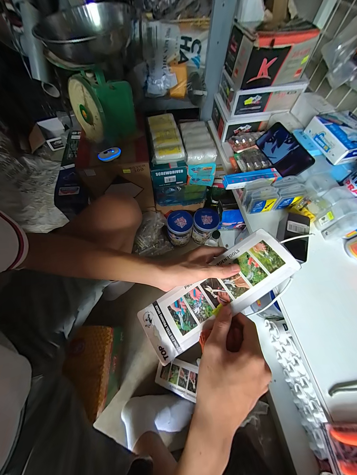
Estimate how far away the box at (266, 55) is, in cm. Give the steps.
Opposite edges: (225, 54), (311, 54)
Actual size parallel to the image plane ~ 24.3 cm
Size in the image = 311 - 225 = 86 px
Focal length ~ 160 px
Depth = focal length * actual size / size in the image = 160 * 24.3 / 86 = 45.2 cm
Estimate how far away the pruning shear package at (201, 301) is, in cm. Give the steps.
Opposite edges: (149, 340), (283, 245)
Actual size parallel to the image plane ~ 27.1 cm
Size in the image = sqrt((283 - 149)**2 + (340 - 245)**2) = 164 px
Depth = focal length * actual size / size in the image = 160 * 27.1 / 164 = 26.4 cm
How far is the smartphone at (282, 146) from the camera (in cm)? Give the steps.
Opposite edges: (266, 131), (301, 172)
Actual size parallel to the image plane ~ 15.4 cm
Size in the image = sqrt((301 - 266)**2 + (172 - 131)**2) = 54 px
Depth = focal length * actual size / size in the image = 160 * 15.4 / 54 = 45.6 cm
